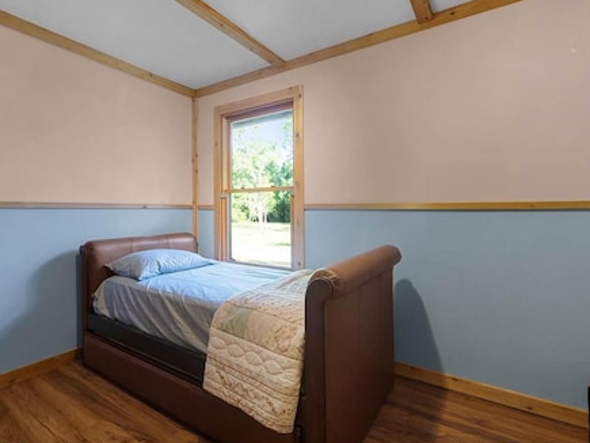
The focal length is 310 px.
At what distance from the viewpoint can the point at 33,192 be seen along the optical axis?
2229mm

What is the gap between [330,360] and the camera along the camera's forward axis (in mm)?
1265

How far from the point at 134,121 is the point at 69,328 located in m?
1.82

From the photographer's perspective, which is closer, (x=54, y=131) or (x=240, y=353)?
(x=240, y=353)

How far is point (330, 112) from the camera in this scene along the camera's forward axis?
2.50m

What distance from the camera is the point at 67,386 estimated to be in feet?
6.99

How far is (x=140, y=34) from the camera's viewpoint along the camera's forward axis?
7.63 feet

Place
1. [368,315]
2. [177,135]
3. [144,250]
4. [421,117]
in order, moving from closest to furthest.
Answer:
[368,315] → [421,117] → [144,250] → [177,135]

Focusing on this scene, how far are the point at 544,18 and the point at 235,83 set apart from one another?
2458 millimetres

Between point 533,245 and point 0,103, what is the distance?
352 centimetres

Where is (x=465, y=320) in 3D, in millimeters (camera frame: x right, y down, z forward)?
(1108, 630, 2032)

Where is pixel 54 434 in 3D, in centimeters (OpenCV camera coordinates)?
(-127, 112, 169)

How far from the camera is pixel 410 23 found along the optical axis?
2.12 metres

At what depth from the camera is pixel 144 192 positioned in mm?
2963

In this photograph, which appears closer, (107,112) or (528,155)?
(528,155)

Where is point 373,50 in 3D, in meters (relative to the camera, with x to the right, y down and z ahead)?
(0.60, -1.30, 2.29)

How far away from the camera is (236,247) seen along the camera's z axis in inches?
130

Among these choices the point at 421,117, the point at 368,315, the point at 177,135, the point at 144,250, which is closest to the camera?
the point at 368,315

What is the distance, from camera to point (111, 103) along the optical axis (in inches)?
105

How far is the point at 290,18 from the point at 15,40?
1916 mm

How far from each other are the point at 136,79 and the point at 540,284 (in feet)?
11.6

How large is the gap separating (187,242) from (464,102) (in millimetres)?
2669

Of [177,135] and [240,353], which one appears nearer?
[240,353]
